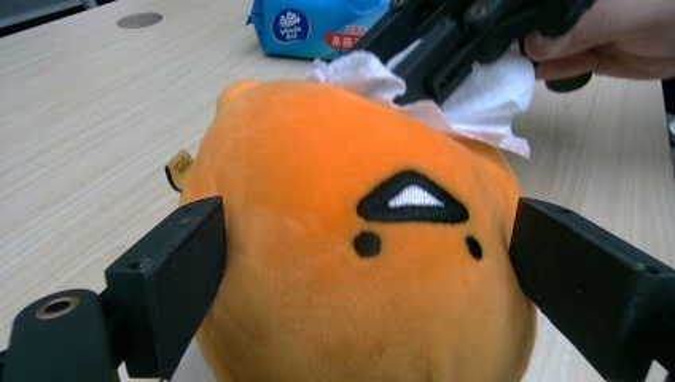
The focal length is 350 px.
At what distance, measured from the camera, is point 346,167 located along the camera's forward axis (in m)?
0.085

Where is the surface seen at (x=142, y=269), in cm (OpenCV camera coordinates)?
(-3.2, 1.3, 5.6)

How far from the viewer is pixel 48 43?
35.6 centimetres

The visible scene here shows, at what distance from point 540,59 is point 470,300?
0.127 meters

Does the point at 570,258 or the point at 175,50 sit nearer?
the point at 570,258

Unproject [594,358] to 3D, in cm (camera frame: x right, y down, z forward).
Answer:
(5.0, 3.3, 6.7)

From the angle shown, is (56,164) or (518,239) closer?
(518,239)

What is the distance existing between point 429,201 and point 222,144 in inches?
2.38

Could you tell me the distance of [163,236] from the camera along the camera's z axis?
6.8 centimetres

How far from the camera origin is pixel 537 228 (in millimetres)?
83

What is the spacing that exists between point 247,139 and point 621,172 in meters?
0.243

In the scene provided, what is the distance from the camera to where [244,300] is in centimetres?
8.2

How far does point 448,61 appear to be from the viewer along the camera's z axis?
0.137 metres

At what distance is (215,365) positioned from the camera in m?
0.089

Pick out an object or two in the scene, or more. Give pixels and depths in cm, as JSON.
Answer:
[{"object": "bunched white tissue", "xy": [486, 96], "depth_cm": 14.5}, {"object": "orange plush toy", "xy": [319, 279], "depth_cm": 7.8}]

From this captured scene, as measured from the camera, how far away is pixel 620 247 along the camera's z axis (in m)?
0.066

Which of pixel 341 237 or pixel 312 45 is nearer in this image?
pixel 341 237

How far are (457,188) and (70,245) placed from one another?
19.9cm
